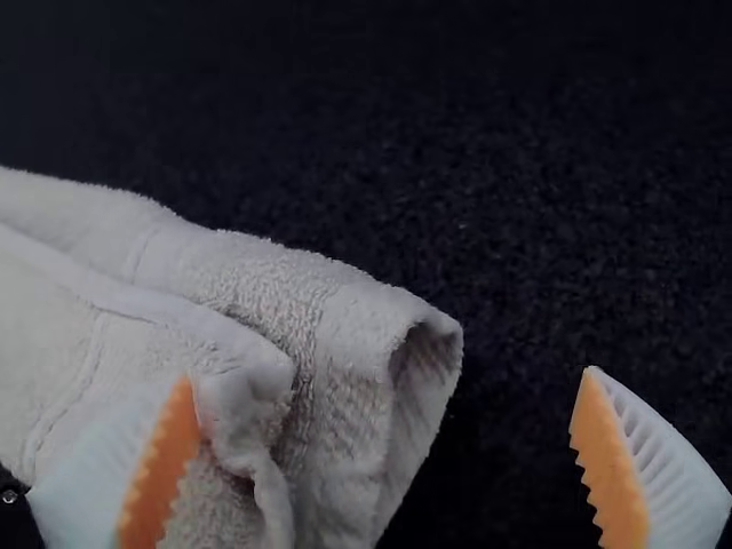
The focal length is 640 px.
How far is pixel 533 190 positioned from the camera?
15.6 centimetres

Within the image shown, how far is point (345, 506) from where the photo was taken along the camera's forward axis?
118 millimetres

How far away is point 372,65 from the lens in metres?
0.192

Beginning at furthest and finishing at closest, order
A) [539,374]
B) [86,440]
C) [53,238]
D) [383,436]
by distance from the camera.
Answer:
[53,238]
[539,374]
[383,436]
[86,440]

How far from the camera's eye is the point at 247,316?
5.34 inches

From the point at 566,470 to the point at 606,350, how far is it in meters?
0.029

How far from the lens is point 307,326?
0.127 meters

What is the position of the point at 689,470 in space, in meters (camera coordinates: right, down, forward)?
(0.051, 0.030, 0.087)

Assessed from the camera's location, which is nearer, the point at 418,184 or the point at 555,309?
the point at 555,309

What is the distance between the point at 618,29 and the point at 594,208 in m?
0.069

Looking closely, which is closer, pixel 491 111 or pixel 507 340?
pixel 507 340

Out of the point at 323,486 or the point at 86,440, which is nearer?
the point at 86,440

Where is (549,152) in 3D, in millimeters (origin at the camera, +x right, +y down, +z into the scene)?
(46, -35, 160)

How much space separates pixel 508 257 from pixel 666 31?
96 millimetres

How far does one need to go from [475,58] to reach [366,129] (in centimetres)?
4.1

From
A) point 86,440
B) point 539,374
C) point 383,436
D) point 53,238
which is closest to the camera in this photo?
point 86,440

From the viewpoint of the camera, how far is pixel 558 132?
16.1 centimetres

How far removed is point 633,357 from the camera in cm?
13.2

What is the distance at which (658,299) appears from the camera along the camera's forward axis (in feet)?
0.442

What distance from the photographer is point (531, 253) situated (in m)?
0.150

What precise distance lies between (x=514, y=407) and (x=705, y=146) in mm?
88

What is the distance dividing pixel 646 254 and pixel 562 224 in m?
0.023

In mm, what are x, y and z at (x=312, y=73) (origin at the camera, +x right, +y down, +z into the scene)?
(-20, -70, 199)
